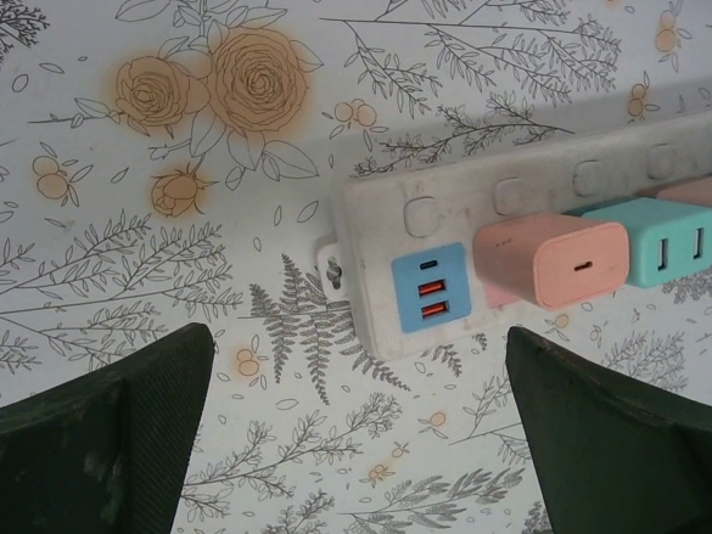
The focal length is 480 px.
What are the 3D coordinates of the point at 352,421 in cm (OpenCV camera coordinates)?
(-0.2, 7.9, 24.1)

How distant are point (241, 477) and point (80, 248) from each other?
12.9cm

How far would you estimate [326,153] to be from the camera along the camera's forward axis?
0.212 meters

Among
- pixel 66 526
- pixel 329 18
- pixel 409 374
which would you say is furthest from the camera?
pixel 409 374

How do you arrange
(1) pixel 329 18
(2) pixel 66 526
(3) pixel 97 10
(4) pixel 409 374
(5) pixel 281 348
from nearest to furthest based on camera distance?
(2) pixel 66 526
(3) pixel 97 10
(1) pixel 329 18
(5) pixel 281 348
(4) pixel 409 374

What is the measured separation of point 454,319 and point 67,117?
0.578ft

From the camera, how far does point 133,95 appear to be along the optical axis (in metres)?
0.185

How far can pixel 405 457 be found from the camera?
0.255 m

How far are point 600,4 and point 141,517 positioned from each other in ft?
0.930

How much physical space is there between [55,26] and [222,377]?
15.4 cm

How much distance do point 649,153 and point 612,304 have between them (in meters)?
0.092

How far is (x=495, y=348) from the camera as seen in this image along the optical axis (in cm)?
25.8

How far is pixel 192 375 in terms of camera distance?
0.433 ft

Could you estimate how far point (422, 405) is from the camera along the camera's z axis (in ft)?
0.826

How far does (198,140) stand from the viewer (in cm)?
19.5

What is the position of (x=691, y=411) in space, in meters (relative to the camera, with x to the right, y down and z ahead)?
(0.057, 0.025, 0.080)

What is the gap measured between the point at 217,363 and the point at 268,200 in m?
0.077

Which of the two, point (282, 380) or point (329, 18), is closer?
point (329, 18)

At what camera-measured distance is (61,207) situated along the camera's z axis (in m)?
0.185

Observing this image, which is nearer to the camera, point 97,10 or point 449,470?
point 97,10

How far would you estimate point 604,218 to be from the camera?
0.630 ft

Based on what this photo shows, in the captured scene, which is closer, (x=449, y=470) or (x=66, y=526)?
(x=66, y=526)

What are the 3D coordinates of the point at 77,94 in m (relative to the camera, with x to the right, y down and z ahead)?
(-0.106, -0.066, 0.180)
